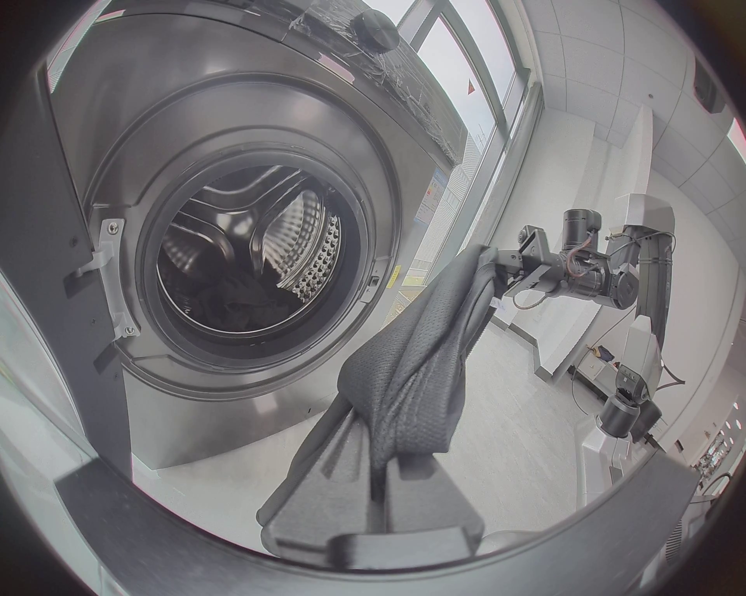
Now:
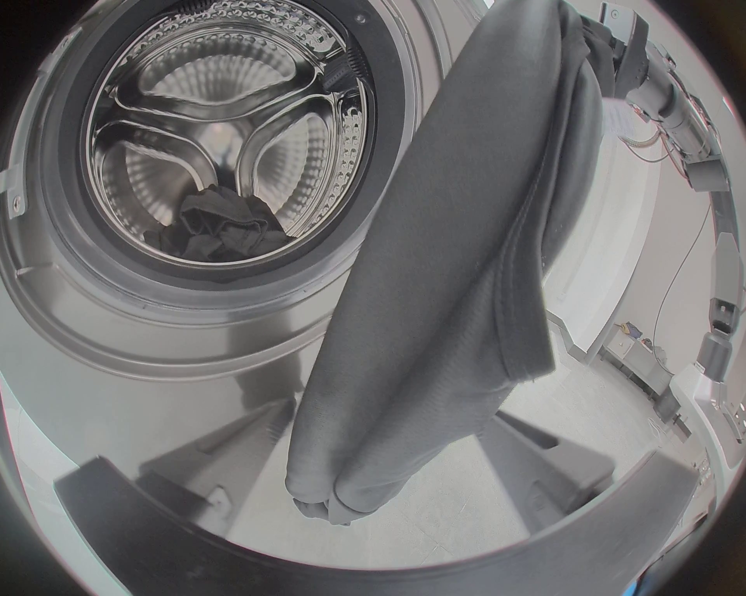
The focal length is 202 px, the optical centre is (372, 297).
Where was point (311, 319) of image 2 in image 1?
[301, 364]
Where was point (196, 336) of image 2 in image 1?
[244, 378]
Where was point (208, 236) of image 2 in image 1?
[241, 314]
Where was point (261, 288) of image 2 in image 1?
[278, 353]
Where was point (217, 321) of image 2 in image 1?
[255, 370]
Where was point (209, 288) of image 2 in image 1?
[250, 353]
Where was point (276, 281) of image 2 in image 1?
[286, 348]
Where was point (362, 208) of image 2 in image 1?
[335, 302]
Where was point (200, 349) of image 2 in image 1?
[245, 384]
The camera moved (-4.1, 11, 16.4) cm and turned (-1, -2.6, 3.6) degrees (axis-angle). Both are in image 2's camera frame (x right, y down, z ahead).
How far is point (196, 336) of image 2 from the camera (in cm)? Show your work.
Match in image 1: (244, 378)
Lens distortion: too large to triangulate
Depth ≈ 13.7 cm
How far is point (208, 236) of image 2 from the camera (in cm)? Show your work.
Match in image 1: (241, 314)
Lens distortion: too large to triangulate
Depth ≈ 18.4 cm
